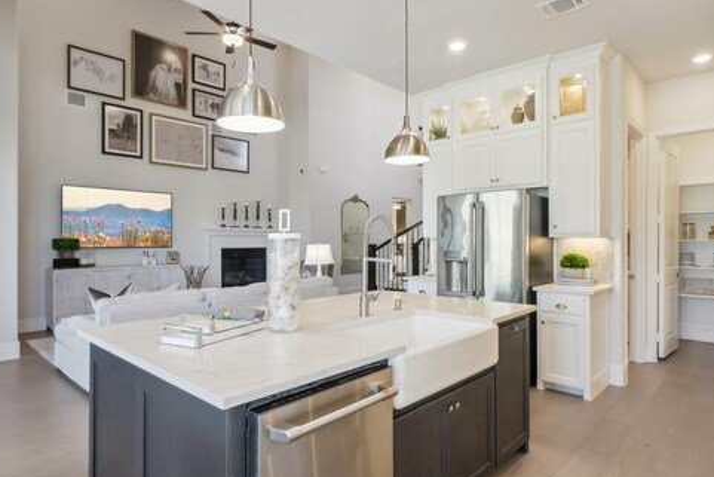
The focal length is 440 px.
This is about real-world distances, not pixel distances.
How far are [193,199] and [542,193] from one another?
19.3 ft

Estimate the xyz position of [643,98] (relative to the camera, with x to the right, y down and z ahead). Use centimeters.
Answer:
(307, -149, 474)

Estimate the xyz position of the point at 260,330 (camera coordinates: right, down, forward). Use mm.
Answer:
(-419, 400, 1911)

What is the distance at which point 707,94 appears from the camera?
4458mm

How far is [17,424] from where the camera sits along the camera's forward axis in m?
3.08

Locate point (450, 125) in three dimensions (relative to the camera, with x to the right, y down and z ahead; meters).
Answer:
(1.02, -1.23, 4.83)

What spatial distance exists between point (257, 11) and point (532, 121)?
8.61ft

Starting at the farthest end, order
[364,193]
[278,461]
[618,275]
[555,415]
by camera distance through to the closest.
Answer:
[364,193] > [618,275] > [555,415] > [278,461]

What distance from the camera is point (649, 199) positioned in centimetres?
472

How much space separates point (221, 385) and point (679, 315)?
632 cm

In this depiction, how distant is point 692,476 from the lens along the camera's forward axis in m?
2.44

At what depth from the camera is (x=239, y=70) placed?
8460 millimetres

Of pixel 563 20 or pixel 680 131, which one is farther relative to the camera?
pixel 680 131

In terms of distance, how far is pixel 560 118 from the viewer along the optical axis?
405 cm

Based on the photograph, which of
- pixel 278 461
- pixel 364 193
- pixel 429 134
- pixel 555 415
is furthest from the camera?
pixel 364 193

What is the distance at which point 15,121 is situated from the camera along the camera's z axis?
485 cm

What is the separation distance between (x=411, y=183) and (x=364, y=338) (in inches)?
372

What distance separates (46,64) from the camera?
6.27 m

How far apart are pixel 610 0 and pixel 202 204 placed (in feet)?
22.0

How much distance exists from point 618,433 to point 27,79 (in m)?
7.86

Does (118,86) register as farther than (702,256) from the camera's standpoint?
Yes

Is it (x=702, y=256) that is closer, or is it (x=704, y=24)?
(x=704, y=24)

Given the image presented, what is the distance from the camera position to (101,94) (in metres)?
6.76
